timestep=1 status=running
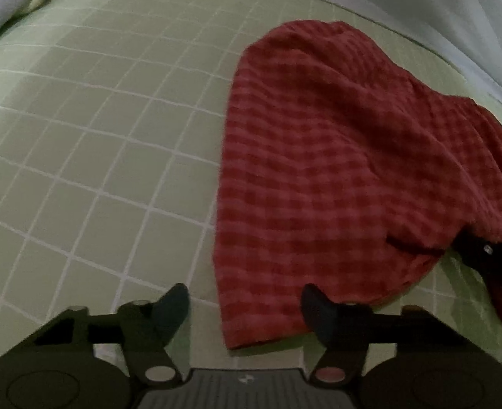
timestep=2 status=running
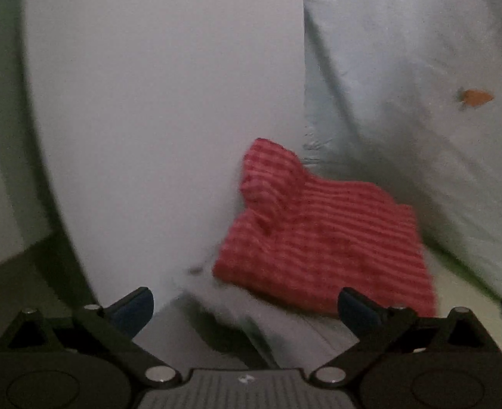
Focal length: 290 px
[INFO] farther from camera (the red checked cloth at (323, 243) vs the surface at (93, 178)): the red checked cloth at (323, 243)
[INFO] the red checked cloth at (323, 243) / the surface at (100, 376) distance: 0.27 m
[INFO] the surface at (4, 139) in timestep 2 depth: 0.20 m
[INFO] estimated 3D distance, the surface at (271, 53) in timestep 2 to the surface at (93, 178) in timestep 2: 0.26 m
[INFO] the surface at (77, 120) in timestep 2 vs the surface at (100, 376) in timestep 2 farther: the surface at (77, 120) in timestep 2
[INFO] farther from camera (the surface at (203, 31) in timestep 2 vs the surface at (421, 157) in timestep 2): the surface at (421, 157) in timestep 2
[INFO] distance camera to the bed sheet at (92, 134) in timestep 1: 0.17 m
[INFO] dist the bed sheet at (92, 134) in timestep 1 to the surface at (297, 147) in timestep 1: 0.14 m
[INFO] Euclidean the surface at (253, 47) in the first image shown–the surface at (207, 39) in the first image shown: 0.05 m
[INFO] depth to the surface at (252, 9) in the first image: 0.29 m
